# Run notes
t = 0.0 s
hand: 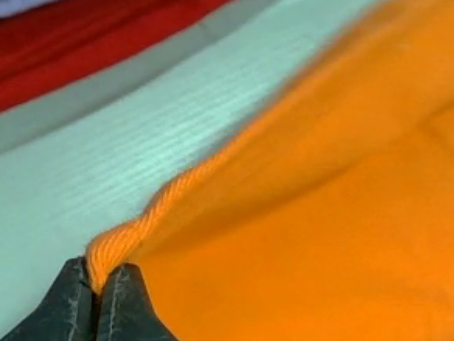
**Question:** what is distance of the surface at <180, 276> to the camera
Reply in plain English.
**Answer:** From the viewpoint of this photo, the surface at <180, 276> is 11.7 inches away.

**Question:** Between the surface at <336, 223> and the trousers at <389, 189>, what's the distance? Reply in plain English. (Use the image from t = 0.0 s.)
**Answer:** The surface at <336, 223> and the trousers at <389, 189> sit about 1.5 inches from each other.

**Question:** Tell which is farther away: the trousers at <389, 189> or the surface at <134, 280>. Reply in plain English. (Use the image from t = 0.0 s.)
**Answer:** Depth comparison of the trousers at <389, 189> and the surface at <134, 280>: the farther is the trousers at <389, 189>.

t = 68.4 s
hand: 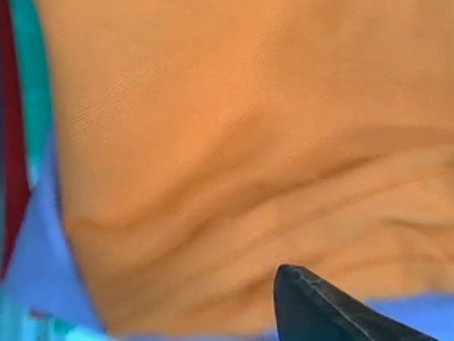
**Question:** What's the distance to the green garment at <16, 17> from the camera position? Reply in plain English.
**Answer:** The range from the camera to the green garment at <16, 17> is 10.7 inches.

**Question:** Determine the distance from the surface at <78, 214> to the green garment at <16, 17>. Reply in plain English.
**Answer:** The actual distance between the surface at <78, 214> and the green garment at <16, 17> is close to 4.3 inches.

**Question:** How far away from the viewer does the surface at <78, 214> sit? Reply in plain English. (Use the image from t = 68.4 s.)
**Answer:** The surface at <78, 214> is at a depth of 8.5 inches.

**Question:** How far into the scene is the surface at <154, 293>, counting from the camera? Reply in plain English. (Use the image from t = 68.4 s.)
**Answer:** The z-distance from the camera to the surface at <154, 293> is 8.8 inches.

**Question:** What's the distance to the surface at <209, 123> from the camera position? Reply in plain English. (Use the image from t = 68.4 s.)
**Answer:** The scene depth at the surface at <209, 123> is 8.8 inches.

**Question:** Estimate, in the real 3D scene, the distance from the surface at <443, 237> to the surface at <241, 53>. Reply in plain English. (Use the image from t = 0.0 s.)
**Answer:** The vector from the surface at <443, 237> to the surface at <241, 53> has a length of 5.8 inches.

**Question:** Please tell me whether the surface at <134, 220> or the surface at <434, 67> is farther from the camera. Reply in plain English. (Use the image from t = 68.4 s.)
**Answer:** Of the surface at <134, 220> and the surface at <434, 67>, the one farther from the camera is the surface at <434, 67>.

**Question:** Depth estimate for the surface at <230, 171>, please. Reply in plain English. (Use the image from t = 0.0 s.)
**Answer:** The surface at <230, 171> has a depth from the camera of 11.3 inches.

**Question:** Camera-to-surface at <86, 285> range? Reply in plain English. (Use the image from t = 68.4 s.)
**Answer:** In camera coordinates, the surface at <86, 285> has a depth of 8.8 inches.

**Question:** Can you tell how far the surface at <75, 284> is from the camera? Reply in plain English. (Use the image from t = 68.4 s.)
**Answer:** Relative to the camera, the surface at <75, 284> sits at a depth of 9.0 inches.

